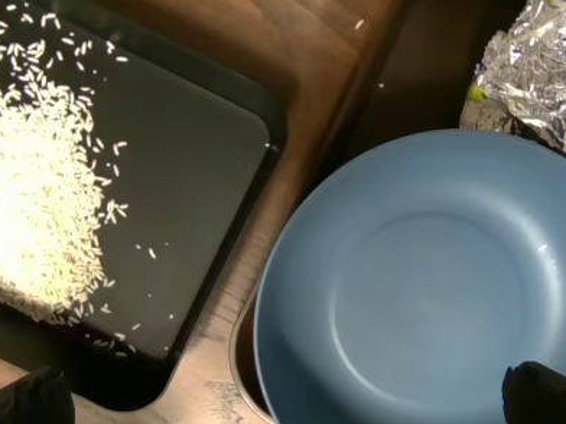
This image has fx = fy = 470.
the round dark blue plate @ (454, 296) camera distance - 276 millimeters
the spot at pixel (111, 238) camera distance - 276 millimeters
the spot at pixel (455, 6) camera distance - 272 millimeters
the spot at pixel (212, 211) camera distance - 275 millimeters
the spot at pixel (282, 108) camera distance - 274 millimeters
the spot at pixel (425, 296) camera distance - 276 millimeters
